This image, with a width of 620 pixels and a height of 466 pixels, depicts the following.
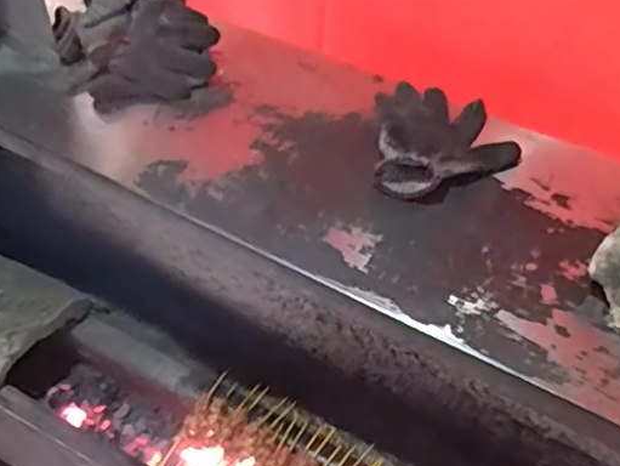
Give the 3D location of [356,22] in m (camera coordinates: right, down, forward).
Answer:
(0.071, -0.318, 1.136)

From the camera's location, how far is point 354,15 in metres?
1.13

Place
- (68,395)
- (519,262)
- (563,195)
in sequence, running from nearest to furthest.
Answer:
(519,262), (563,195), (68,395)

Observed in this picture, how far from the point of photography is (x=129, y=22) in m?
0.86

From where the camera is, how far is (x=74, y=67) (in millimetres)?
883

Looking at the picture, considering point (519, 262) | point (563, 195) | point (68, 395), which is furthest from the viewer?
point (68, 395)

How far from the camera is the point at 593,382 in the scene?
561mm

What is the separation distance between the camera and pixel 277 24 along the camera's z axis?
1.18m

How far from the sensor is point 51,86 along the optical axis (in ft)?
2.88

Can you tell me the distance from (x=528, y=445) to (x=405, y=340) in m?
0.25

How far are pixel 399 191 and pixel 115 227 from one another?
0.45 meters

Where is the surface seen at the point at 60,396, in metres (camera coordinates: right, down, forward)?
(-0.308, 0.202, 0.846)

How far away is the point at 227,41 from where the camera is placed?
89.0 centimetres

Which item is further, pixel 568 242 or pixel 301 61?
pixel 301 61

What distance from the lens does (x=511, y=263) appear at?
655mm

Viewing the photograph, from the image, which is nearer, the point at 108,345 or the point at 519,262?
the point at 519,262

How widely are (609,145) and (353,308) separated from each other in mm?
588

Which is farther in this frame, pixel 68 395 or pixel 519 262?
pixel 68 395

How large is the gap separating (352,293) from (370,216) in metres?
0.10

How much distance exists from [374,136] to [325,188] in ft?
0.31

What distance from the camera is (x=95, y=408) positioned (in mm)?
845

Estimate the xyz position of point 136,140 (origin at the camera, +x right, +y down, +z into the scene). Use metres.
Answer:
(-0.193, -0.100, 0.804)

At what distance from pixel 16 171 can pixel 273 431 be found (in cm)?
50.7
